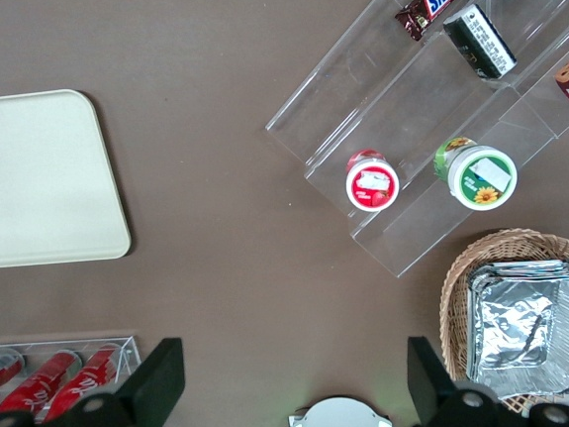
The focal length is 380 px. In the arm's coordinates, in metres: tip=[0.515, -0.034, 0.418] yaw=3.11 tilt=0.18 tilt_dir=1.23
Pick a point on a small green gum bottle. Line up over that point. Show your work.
Small green gum bottle: pixel (477, 173)
Spot straight below the gripper: (331, 158)
Error right in the image ≈ 0.131 m
Error up in the image ≈ 0.025 m (as if seen from straight overhead; perspective puts the point's pixel below the landing spot)
Image right, in the arm's axes = (cos(yaw), sin(yaw)) = (cos(3.11), sin(3.11)) = (-1.000, 0.032)
Image up, in the arm's axes = (-sin(yaw), cos(yaw)) = (-0.032, -1.000)
Move = error right · image right + error up · image up = 0.131 · (-1.000, 0.032) + 0.025 · (-0.032, -1.000) = (-0.132, -0.021) m
Target = tip + move = (0.515, -0.034) + (-0.132, -0.021) = (0.383, -0.055) m
Length of the move = √((-0.132)² + (-0.021)²) = 0.134 m
Lined up before the move (within 0.02 m)? 0.134 ≥ 0.02, so no
